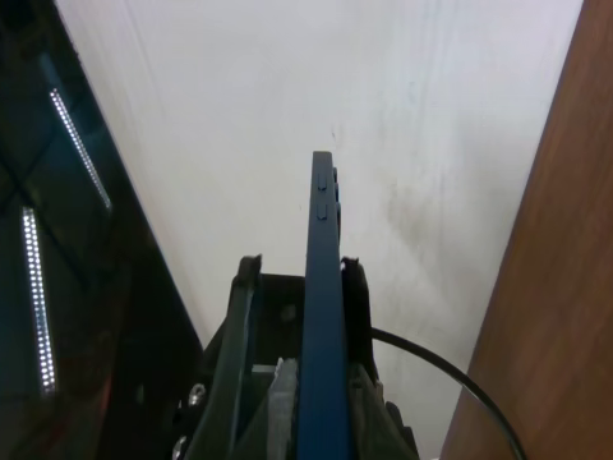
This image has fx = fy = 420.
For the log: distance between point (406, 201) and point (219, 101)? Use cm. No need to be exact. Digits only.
20

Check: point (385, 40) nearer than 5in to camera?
nope

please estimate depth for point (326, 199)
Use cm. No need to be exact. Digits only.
14

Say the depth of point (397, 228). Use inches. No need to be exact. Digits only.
17

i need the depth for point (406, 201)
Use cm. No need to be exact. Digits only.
42

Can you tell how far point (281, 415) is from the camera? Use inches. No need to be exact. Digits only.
3

